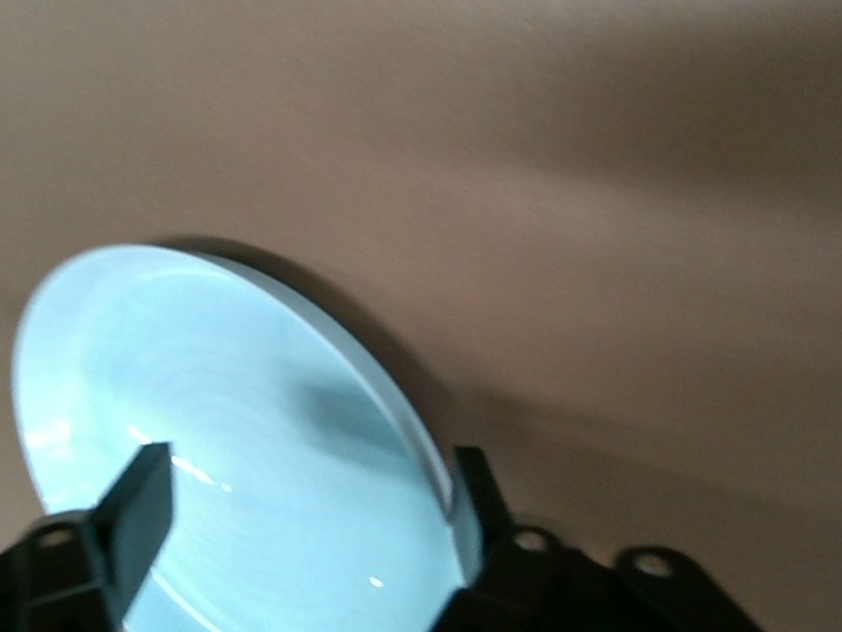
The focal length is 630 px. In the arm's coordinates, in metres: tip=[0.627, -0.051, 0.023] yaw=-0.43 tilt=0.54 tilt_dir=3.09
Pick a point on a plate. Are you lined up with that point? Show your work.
Plate: at (209, 374)
Where the gripper would land: (353, 434)
Gap right in the image ≈ -0.053 m
Gap up in the image ≈ 0.007 m
Image right, in the arm's axes = (cos(yaw), sin(yaw)) = (cos(-0.43), sin(-0.43)) = (0.909, -0.417)
Image up, in the arm's axes = (-sin(yaw), cos(yaw)) = (0.417, 0.909)
Move = gap right × image right + gap up × image up = -0.053 × (0.909, -0.417) + 0.007 × (0.417, 0.909) = (-0.045, 0.028) m
Goal = tip + move = (0.627, -0.051) + (-0.045, 0.028) = (0.582, -0.023) m
Length of the move = √((-0.045)² + 0.028²) = 0.053 m
Lined up (within 0.02 m)? 0.053 ≥ 0.02, so no
